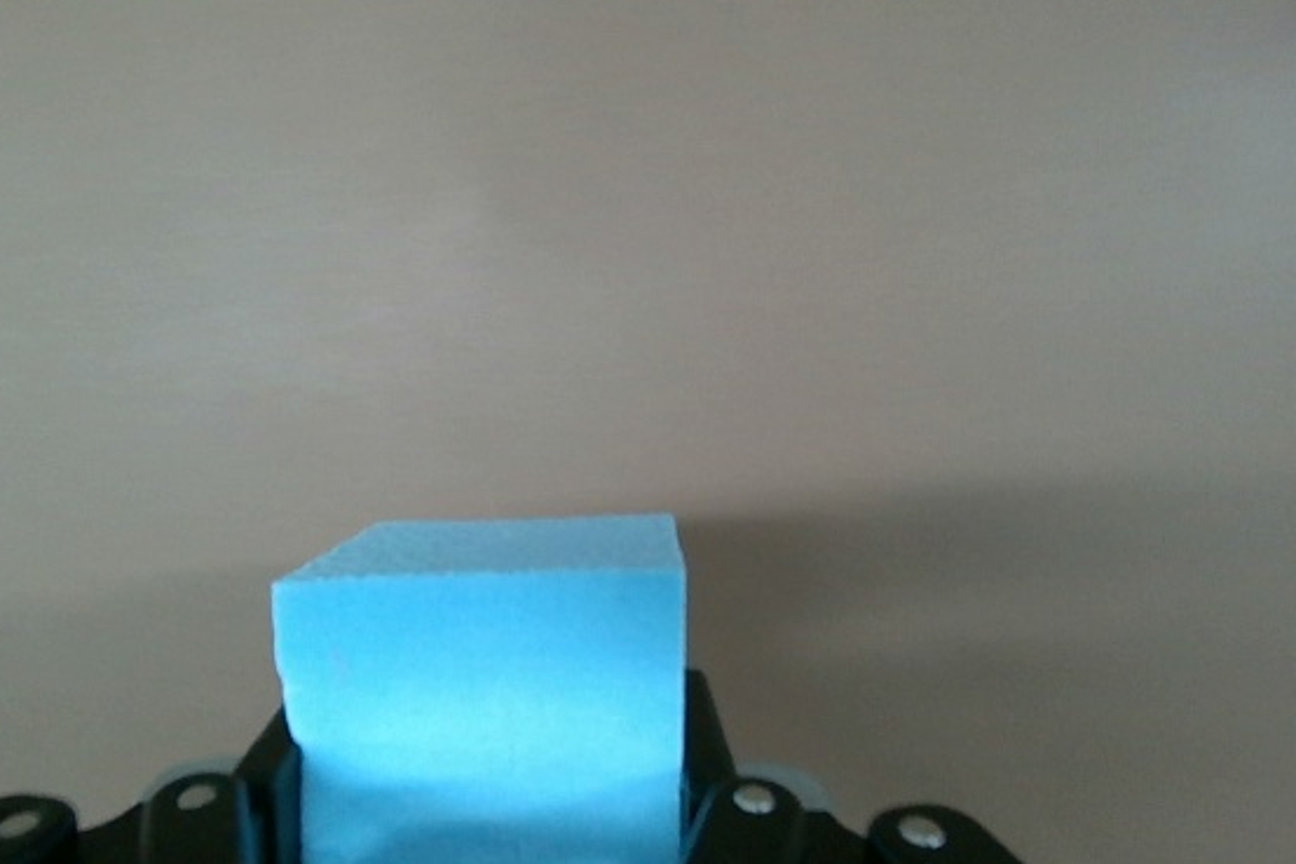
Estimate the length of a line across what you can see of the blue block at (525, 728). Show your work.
True span ≈ 5.5 cm
Edge pixels: (291, 728), (680, 728)
Span in the image = 680 − 291 = 389 px
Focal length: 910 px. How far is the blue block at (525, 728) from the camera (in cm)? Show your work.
Distance from the camera = focal length × true span ÷ span in the image = 910 × 5.5 ÷ 389 = 12.9 cm
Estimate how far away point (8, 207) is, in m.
0.28
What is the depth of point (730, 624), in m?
0.28
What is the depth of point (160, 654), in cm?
27.8
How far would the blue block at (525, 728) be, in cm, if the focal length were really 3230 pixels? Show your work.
Distance from the camera = focal length × true span ÷ span in the image = 3230 × 5.5 ÷ 389 = 45.7 cm
